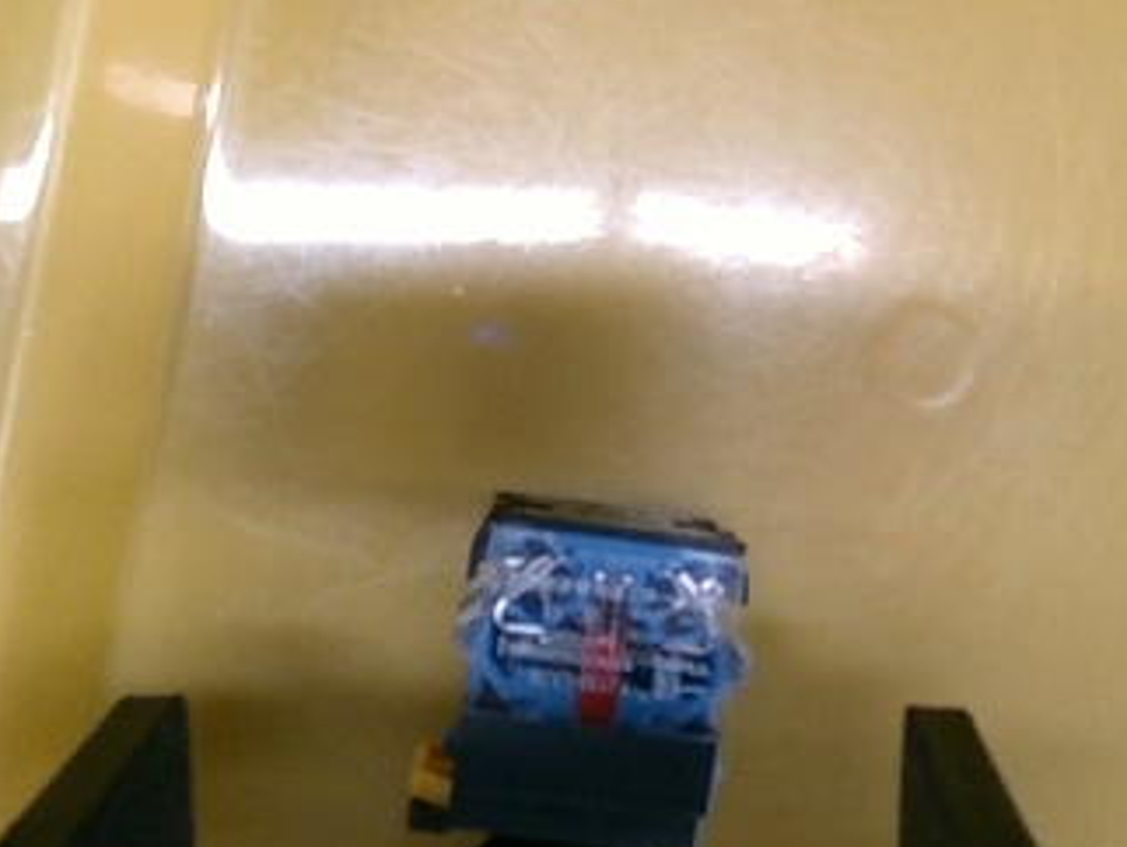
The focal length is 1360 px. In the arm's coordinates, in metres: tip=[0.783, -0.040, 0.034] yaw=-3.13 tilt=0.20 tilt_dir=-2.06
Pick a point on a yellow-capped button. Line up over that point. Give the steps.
Yellow-capped button: pixel (586, 726)
Spot straight below the gripper: (555, 742)
Offset right in the image ≈ 0.003 m
Offset up in the image ≈ 0.002 m
Image right, in the arm's axes = (cos(yaw), sin(yaw)) = (cos(-3.13), sin(-3.13)) = (-1.000, -0.012)
Image up, in the arm's axes = (-sin(yaw), cos(yaw)) = (0.012, -1.000)
Move = offset right * image right + offset up * image up = 0.003 * (-1.000, -0.012) + 0.002 * (0.012, -1.000) = (-0.003, -0.002) m
Target = tip + move = (0.783, -0.040) + (-0.003, -0.002) = (0.780, -0.042) m
Distance to move = sqrt((-0.003)^2 + (-0.002)^2) = 0.004 m
Lined up to begin with (within 0.02 m)? 0.004 < 0.02, so yes
